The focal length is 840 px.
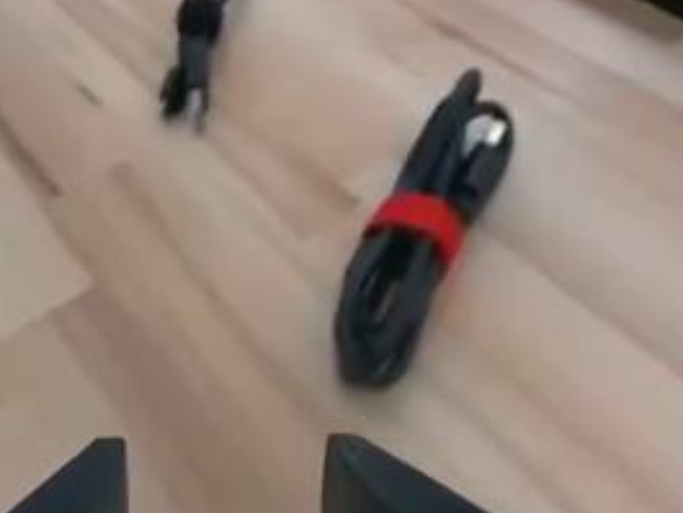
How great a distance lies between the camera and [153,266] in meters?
0.30

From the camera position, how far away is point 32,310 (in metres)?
0.29

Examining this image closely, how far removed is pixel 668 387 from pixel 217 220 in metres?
0.16

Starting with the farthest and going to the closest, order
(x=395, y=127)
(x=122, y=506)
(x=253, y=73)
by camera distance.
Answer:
(x=253, y=73) → (x=395, y=127) → (x=122, y=506)

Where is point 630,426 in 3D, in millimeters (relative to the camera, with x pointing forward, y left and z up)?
(260, -80, -50)

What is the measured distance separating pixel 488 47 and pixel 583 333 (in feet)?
0.48

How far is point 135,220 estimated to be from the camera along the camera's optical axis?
0.32 metres

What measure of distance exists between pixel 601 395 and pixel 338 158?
130 millimetres

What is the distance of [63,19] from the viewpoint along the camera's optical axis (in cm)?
40.4

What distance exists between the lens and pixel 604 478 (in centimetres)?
24.9

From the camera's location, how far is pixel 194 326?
0.28 m

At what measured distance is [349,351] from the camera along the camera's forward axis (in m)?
0.26

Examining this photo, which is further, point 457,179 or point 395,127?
point 395,127

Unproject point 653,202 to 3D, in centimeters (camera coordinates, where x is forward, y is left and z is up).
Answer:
(31.6, -10.2, 1.7)

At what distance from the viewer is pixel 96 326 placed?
0.930ft

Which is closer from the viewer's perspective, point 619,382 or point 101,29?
point 619,382

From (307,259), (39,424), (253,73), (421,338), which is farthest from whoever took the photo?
(253,73)

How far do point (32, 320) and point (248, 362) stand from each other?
0.266 feet

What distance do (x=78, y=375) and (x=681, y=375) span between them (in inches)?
7.31

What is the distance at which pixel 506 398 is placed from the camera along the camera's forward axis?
0.27 m

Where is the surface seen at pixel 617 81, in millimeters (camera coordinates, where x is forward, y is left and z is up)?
(358, -102, 66)

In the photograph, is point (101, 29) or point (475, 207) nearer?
point (475, 207)

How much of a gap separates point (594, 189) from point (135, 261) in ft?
0.54
